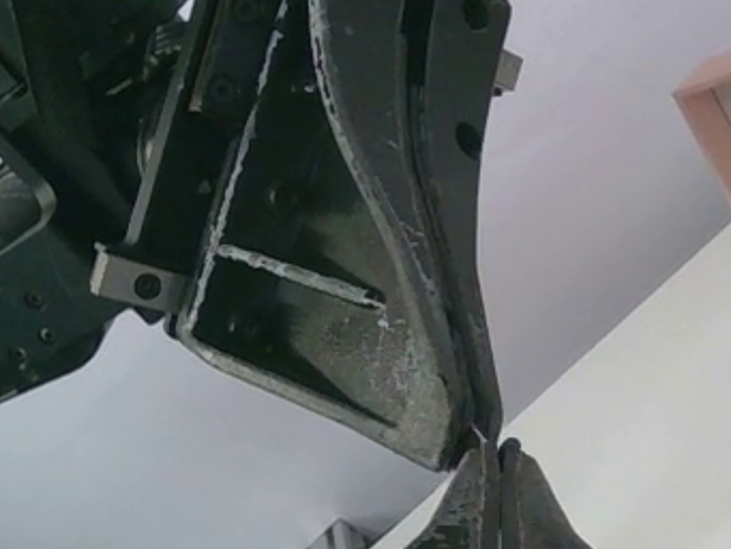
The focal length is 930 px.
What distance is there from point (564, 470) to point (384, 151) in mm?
511

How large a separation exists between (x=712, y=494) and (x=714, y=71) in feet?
0.913

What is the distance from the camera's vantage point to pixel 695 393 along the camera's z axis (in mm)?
598

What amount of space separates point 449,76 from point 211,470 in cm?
63.7

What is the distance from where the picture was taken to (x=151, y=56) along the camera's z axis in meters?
0.266

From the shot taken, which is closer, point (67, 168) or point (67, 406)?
point (67, 168)

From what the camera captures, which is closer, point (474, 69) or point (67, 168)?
point (474, 69)

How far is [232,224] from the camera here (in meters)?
0.202

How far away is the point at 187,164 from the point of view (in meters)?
0.215

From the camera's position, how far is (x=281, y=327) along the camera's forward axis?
0.197 metres

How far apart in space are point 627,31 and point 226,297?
0.568 metres

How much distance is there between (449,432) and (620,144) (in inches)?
24.15

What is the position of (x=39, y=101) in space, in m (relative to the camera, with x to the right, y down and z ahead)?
(-0.084, -0.045, 0.266)

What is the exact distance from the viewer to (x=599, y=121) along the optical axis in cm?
71.2

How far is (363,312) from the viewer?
17.7cm

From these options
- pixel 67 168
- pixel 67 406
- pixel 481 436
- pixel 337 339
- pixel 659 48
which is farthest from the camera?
pixel 67 406

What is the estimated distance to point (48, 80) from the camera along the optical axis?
265mm

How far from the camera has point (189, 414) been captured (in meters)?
0.770

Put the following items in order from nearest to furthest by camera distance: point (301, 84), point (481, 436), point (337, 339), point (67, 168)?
1. point (481, 436)
2. point (337, 339)
3. point (301, 84)
4. point (67, 168)

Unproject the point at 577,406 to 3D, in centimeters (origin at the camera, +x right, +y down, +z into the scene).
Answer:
(16.3, 10.0, 68.8)

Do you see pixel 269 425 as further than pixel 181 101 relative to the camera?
Yes

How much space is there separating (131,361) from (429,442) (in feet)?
2.052

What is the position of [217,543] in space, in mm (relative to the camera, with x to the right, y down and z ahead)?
(-126, 235, 814)
